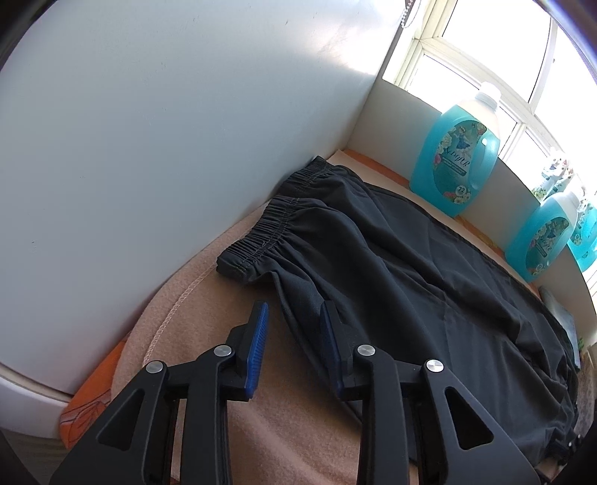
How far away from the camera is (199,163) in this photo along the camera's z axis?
0.355ft

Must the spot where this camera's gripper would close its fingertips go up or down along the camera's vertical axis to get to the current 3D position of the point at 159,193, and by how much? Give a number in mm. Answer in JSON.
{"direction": "up", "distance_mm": 61}

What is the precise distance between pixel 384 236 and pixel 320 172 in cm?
10.9

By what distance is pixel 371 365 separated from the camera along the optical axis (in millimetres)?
68

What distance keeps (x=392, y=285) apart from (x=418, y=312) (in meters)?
0.046

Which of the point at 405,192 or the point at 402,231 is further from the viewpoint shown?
the point at 405,192

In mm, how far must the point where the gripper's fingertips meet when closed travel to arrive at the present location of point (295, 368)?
37

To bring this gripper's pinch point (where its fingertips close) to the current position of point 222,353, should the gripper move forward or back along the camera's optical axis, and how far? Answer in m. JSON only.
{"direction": "back", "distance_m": 0.056}

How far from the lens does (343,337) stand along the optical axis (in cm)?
8.3

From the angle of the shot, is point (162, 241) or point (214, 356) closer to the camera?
point (214, 356)

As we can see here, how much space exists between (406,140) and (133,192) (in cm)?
50.7

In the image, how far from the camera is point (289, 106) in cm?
15.6

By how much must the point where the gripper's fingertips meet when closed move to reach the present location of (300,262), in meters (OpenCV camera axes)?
(0.003, -0.025, 0.030)

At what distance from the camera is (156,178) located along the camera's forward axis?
8.6cm

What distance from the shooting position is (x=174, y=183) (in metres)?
0.099

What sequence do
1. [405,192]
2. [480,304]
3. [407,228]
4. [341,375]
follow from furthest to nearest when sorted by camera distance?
[405,192]
[407,228]
[480,304]
[341,375]

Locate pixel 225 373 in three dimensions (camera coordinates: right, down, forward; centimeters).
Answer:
(-2.4, 4.3, 6.8)

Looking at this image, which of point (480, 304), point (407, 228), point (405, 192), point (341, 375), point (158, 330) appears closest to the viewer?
point (341, 375)

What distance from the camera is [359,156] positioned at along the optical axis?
0.450 metres

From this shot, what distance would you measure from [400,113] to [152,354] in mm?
542

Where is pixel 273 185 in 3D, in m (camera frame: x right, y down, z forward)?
(-0.023, -0.064, 0.227)

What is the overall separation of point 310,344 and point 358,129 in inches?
18.68

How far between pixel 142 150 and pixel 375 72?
1.429 feet

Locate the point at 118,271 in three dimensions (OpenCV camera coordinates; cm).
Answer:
(-8.7, 1.1, 8.7)

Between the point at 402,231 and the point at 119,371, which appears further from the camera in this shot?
the point at 402,231

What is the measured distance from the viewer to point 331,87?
20.5cm

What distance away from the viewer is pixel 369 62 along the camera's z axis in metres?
0.254
